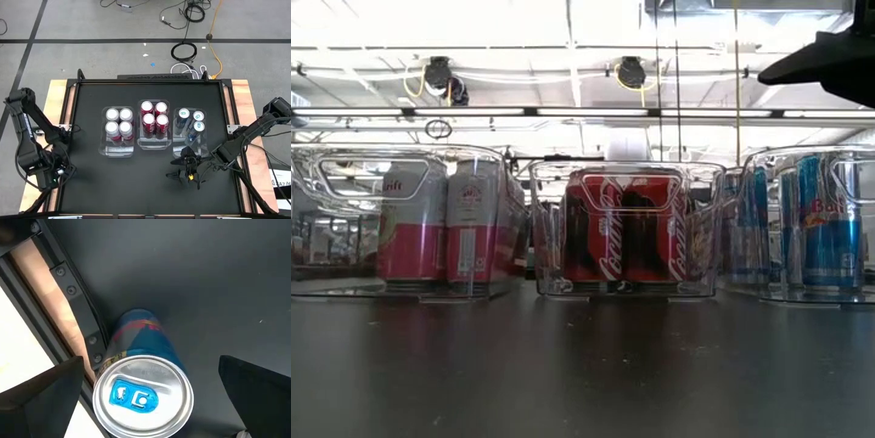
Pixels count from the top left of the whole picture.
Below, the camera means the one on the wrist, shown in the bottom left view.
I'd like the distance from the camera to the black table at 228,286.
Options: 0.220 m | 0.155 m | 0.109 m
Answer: 0.220 m
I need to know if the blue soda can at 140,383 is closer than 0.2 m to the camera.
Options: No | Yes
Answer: Yes
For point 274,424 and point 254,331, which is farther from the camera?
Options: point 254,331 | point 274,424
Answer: point 254,331
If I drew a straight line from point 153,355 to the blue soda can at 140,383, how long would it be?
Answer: 0.016 m
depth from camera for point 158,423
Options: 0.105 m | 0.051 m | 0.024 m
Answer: 0.105 m
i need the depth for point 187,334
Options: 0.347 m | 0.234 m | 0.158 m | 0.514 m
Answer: 0.234 m
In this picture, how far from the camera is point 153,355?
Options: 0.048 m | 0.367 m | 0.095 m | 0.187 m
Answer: 0.095 m
